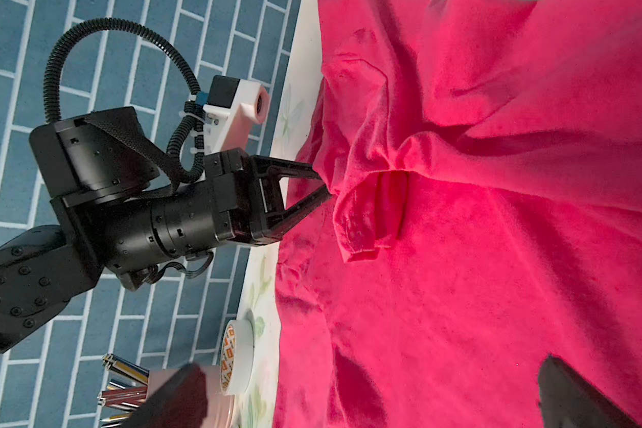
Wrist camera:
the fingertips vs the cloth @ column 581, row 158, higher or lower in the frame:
lower
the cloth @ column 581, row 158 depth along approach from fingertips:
63 millimetres
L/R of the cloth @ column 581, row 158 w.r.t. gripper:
right
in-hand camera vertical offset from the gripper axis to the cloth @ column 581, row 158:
up: 33 millimetres
